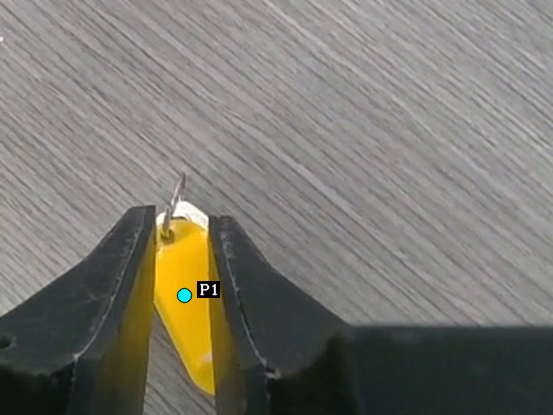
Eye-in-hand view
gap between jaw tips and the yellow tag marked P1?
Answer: roughly 2.6 cm
